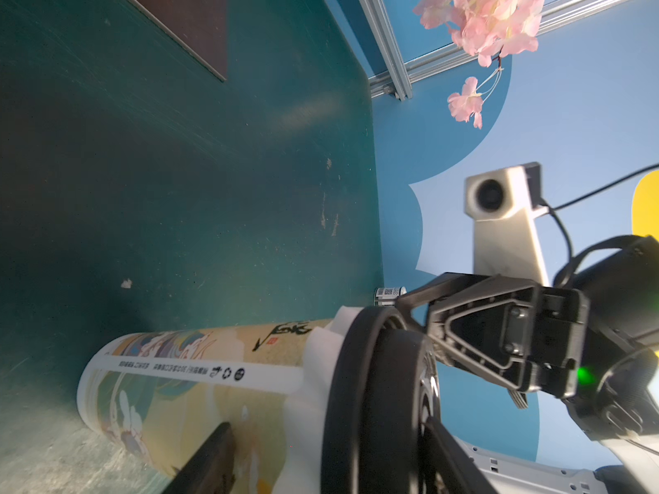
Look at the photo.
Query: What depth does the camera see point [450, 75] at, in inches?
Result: Point [450, 75] lies at roughly 25.4 in from the camera.
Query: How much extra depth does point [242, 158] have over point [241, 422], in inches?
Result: Seen from the camera, point [242, 158] lies further off than point [241, 422] by about 7.0 in.
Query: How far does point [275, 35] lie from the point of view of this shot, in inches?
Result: Point [275, 35] sits 12.7 in from the camera.
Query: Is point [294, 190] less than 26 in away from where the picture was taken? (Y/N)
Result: Y.
